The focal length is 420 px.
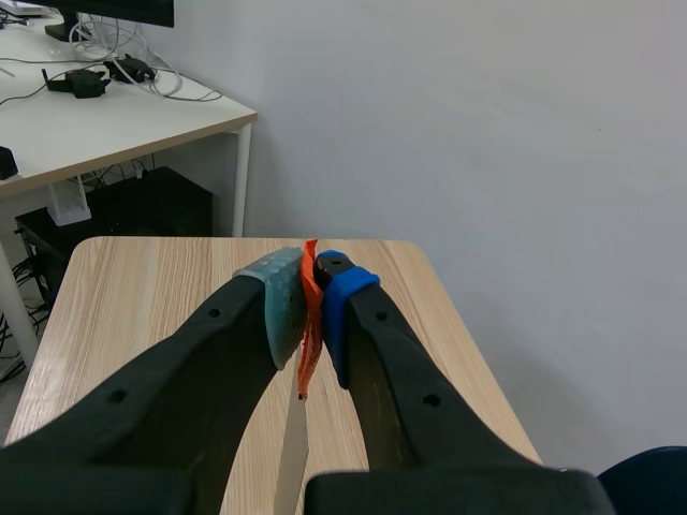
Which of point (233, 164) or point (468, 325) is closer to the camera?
point (468, 325)

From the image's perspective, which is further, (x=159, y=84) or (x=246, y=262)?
(x=159, y=84)

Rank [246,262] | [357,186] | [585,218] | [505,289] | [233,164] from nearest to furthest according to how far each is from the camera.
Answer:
[246,262], [585,218], [505,289], [357,186], [233,164]

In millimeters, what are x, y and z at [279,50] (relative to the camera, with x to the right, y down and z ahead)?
(-165, -478, 976)

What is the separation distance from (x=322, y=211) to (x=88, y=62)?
0.714 meters

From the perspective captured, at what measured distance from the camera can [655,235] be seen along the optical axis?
764 mm

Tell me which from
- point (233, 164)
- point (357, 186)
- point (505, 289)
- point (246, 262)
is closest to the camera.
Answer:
point (246, 262)

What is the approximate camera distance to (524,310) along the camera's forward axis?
96.0 centimetres

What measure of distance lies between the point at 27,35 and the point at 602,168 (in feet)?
4.807

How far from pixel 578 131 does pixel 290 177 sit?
2.266 feet

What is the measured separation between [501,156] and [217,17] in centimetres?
76.1

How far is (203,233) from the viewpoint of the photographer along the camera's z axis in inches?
48.27

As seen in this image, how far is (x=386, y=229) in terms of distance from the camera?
1.054m

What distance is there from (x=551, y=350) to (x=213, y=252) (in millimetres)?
779

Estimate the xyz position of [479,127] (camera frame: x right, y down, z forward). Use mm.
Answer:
(257, -255, 833)

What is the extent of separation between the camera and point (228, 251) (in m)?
0.694

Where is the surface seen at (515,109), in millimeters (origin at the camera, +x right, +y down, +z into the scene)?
(312, -274, 786)

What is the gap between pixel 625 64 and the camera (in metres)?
0.674

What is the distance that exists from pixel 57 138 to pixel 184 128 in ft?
0.794

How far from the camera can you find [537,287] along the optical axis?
3.016ft

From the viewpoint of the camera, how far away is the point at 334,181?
3.511ft

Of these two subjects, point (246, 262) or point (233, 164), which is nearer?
point (246, 262)

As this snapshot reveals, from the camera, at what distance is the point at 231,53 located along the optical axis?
3.437 ft
